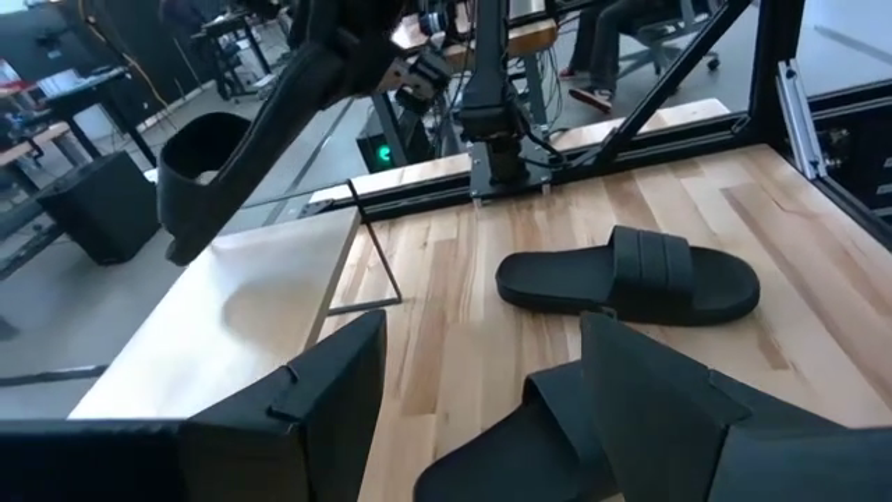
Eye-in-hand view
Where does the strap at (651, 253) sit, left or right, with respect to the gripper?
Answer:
right
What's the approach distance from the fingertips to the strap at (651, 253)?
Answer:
33.7 cm
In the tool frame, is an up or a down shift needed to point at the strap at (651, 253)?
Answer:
down
